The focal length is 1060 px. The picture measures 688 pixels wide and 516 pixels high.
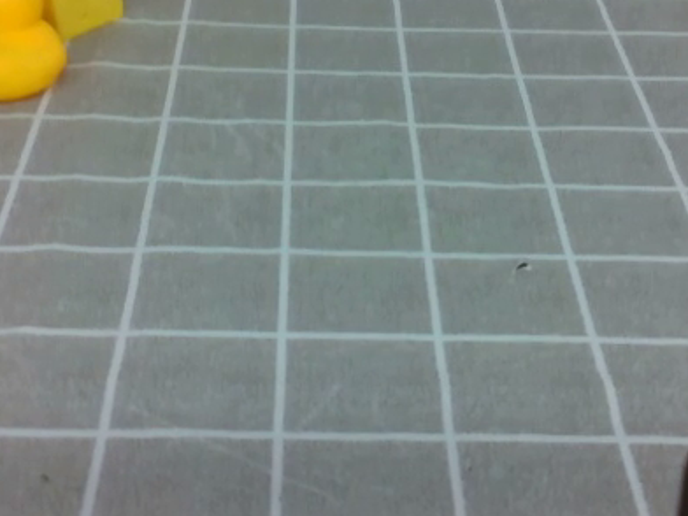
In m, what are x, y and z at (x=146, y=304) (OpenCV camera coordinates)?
(-0.063, 0.015, 0.342)

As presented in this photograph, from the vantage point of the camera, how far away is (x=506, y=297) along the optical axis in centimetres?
35.4

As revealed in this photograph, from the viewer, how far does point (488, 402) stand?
31.9 centimetres

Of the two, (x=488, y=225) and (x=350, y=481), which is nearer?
(x=350, y=481)

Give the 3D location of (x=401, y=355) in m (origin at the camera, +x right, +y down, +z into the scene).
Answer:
(0.018, 0.030, 0.332)

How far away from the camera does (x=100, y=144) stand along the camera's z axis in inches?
15.85

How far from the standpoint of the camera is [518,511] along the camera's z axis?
0.957 feet

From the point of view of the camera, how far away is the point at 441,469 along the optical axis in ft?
0.986

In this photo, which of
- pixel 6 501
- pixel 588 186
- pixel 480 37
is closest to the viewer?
pixel 6 501

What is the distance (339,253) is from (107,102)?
0.125 meters

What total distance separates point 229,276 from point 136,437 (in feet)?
0.232

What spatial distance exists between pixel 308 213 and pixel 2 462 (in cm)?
13.7

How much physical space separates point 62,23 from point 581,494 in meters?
0.289

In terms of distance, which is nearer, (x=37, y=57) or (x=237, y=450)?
(x=237, y=450)

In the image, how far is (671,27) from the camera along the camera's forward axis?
0.496 metres

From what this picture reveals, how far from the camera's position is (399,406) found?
0.317 m

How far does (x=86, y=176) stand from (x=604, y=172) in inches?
7.68

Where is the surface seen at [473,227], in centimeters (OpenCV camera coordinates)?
(4.6, -1.1, 38.0)

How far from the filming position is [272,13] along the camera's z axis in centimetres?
48.4

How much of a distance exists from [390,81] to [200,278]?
0.143 metres

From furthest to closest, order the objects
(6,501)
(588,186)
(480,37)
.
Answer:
(480,37)
(588,186)
(6,501)

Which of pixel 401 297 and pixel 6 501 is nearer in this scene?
pixel 6 501

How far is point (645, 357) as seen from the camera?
33.7 cm
